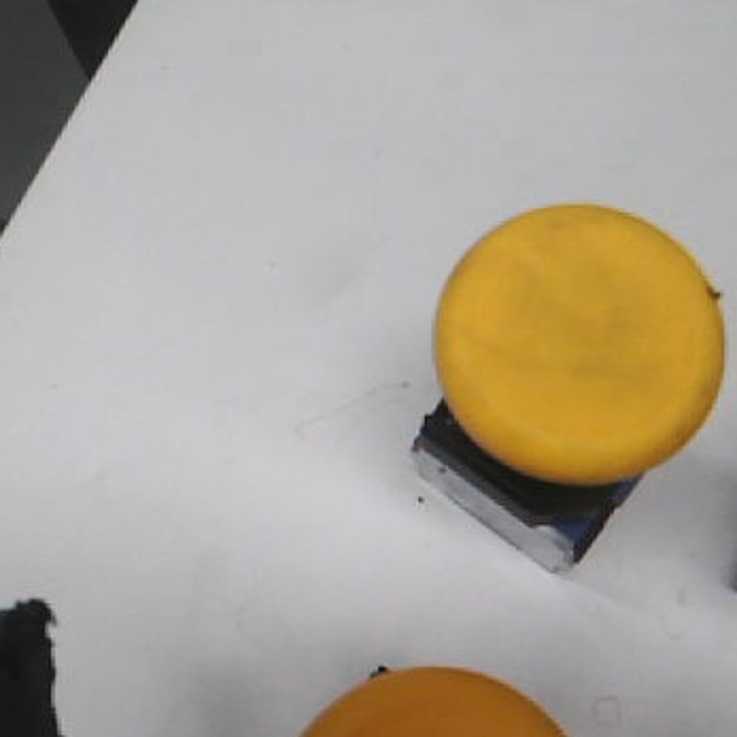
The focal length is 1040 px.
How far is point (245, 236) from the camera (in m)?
0.219
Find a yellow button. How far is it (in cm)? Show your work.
Location: (580, 326)
Edge pixels: (436, 344), (723, 344)
Apparent span = 723 - 436 = 287 px
Actual span ~ 3.7 cm
Depth = focal length * actual span / apparent span = 1040 * 3.7 / 287 = 13.4 cm
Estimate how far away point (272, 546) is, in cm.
20.1
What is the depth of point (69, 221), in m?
0.220
